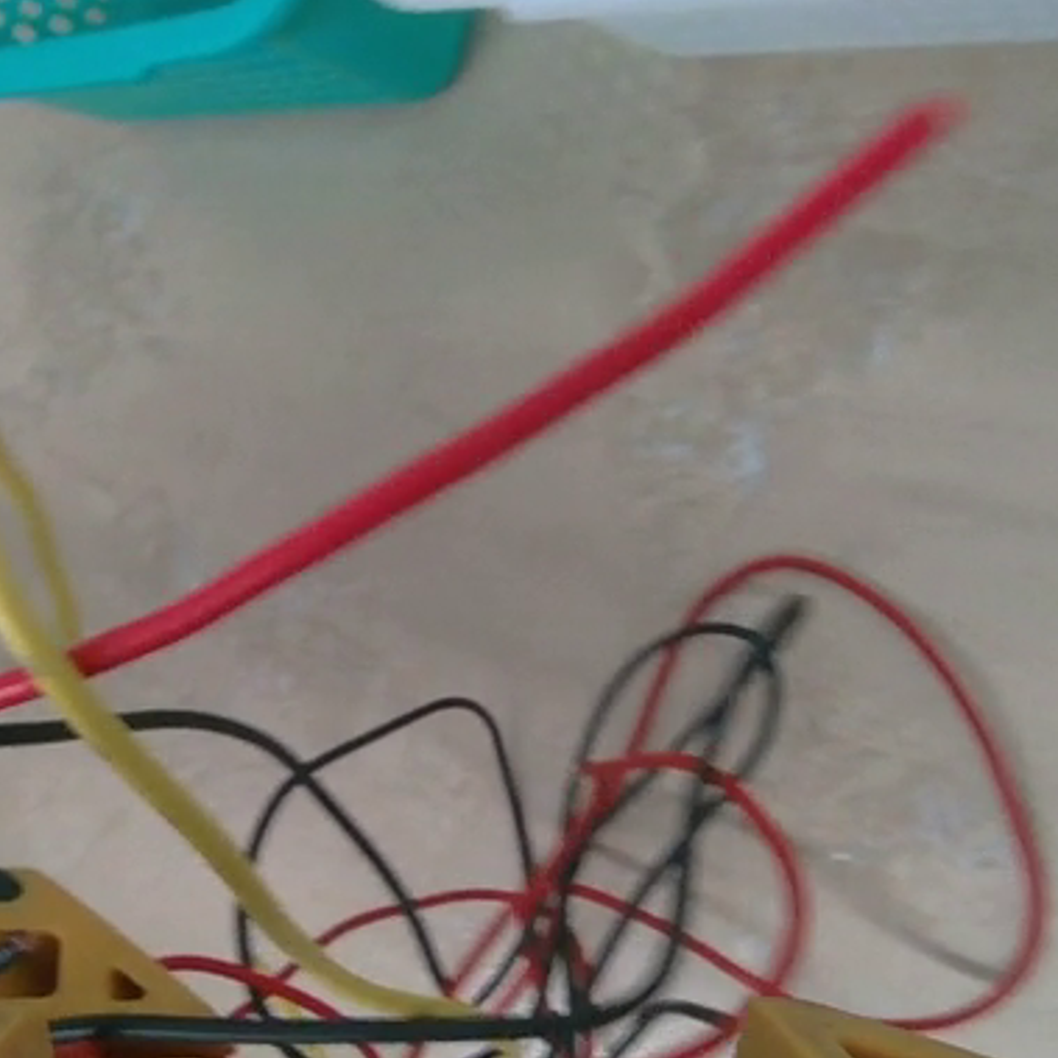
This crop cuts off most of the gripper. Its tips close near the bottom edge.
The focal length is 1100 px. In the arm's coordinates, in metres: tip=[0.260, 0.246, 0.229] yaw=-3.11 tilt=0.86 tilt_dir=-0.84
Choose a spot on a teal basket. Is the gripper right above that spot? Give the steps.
Teal basket: pixel (115, 54)
Spot straight below the gripper: (934, 903)
Gap right in the image ≈ -0.181 m
Gap up in the image ≈ 0.243 m
Image right, in the arm's axes = (cos(yaw), sin(yaw)) = (cos(-3.11), sin(-3.11)) = (-1.000, -0.032)
Image up, in the arm's axes = (-sin(yaw), cos(yaw)) = (0.032, -1.000)
Move = gap right * image right + gap up * image up = -0.181 * (-1.000, -0.032) + 0.243 * (0.032, -1.000) = (0.189, -0.237) m
Goal = tip + move = (0.260, 0.246) + (0.189, -0.237) = (0.449, 0.009) m
Distance to move = sqrt(0.189^2 + (-0.237)^2) = 0.303 m
Lined up (within 0.02 m)? 0.303 >= 0.02, so no
